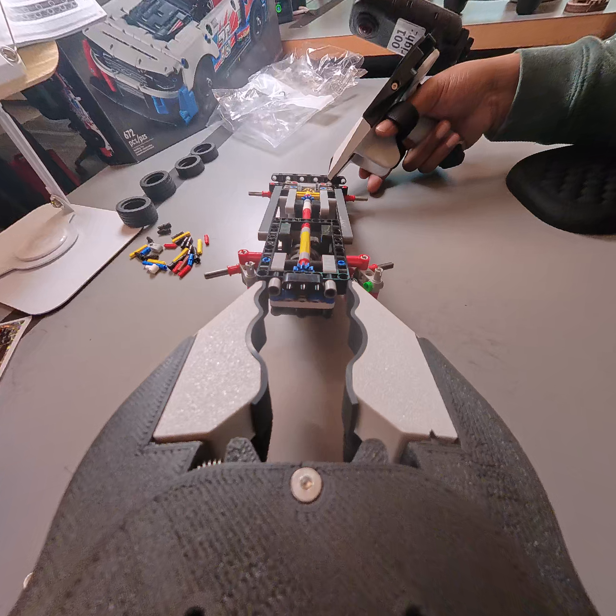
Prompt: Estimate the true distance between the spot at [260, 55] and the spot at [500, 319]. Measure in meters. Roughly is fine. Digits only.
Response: 0.64

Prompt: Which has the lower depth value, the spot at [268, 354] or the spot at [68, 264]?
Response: spot at [268, 354]

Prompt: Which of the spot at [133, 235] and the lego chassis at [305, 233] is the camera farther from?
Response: spot at [133, 235]

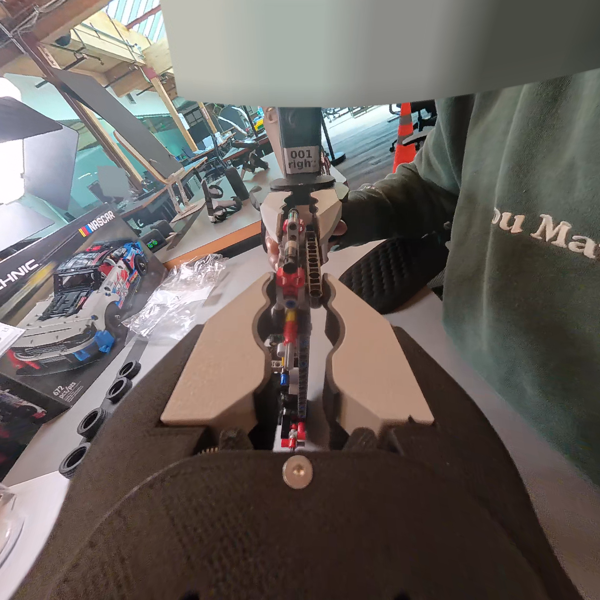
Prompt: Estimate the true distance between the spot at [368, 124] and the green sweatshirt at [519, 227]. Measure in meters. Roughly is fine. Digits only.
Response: 5.45

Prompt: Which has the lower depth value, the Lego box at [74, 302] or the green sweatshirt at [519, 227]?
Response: green sweatshirt

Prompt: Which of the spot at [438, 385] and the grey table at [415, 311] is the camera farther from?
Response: grey table at [415, 311]

